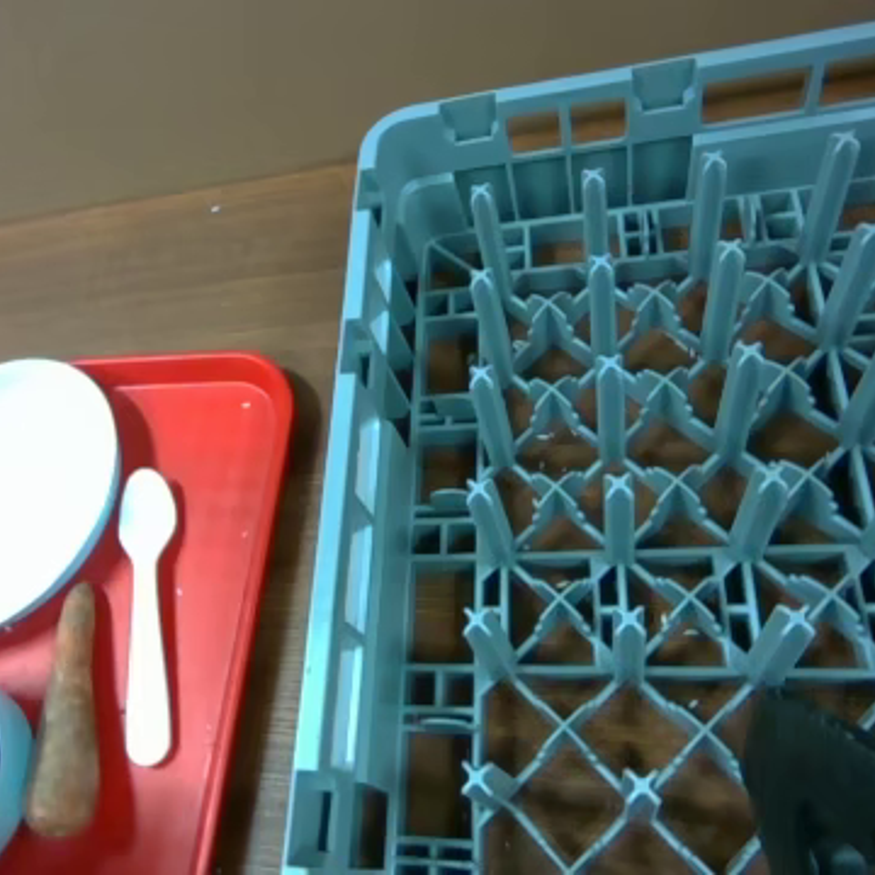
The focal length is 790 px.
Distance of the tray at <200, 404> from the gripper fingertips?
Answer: 40.3 cm
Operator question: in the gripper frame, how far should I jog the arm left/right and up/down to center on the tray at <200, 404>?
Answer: 10.5 cm to the left and 11.2 cm down
